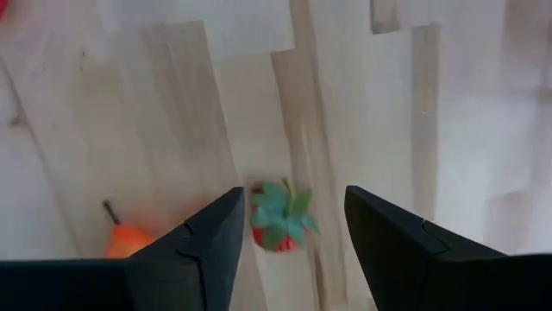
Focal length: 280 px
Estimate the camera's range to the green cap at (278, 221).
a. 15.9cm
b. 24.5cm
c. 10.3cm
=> a. 15.9cm
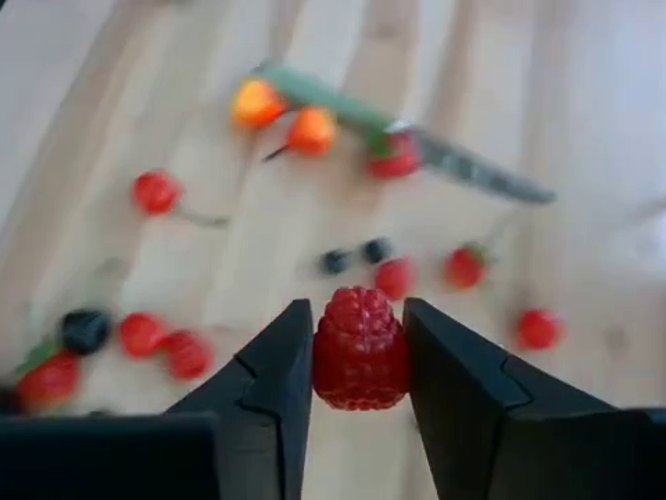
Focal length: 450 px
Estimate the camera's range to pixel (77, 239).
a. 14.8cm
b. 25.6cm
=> b. 25.6cm
